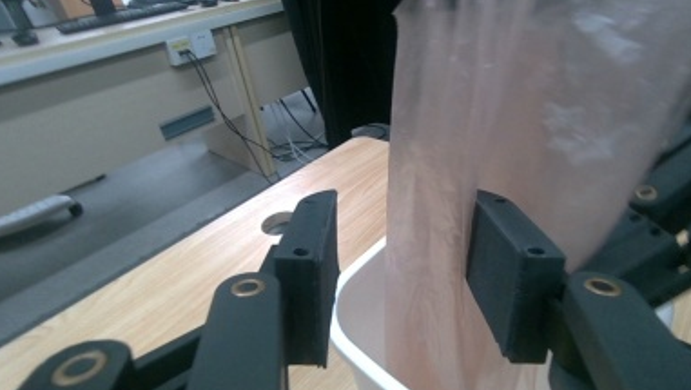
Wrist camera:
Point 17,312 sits 134.0 cm from the camera.
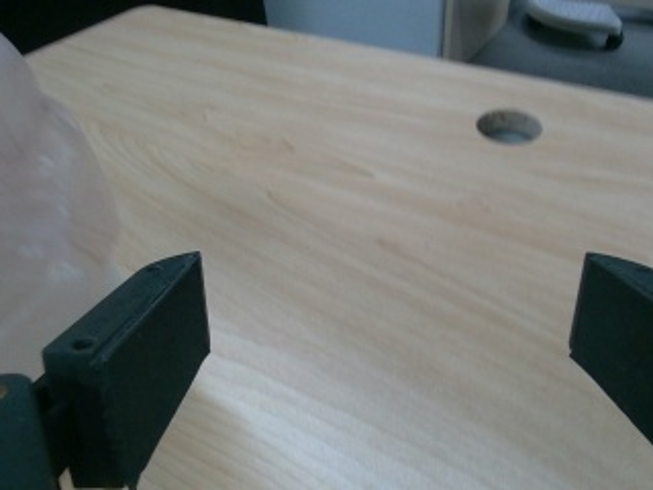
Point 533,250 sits 25.3 cm from the camera.
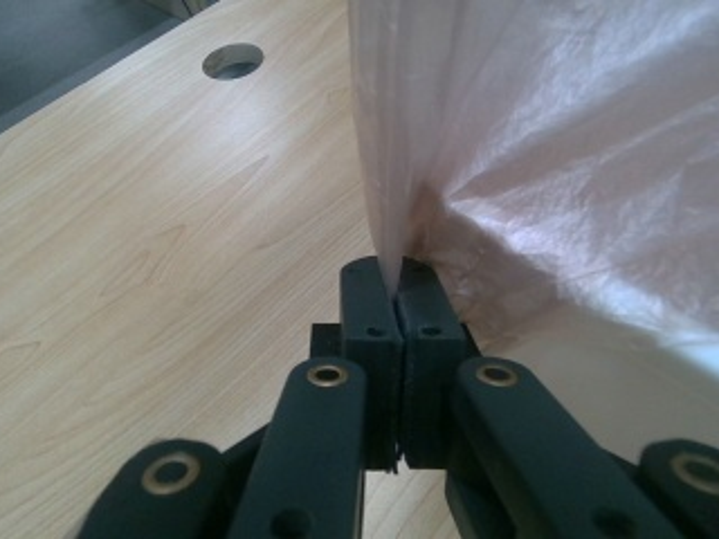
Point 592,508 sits 4.9 cm from the camera.
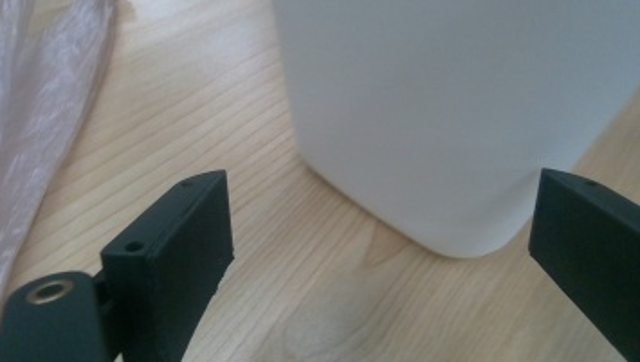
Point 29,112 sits 20.5 cm from the camera.
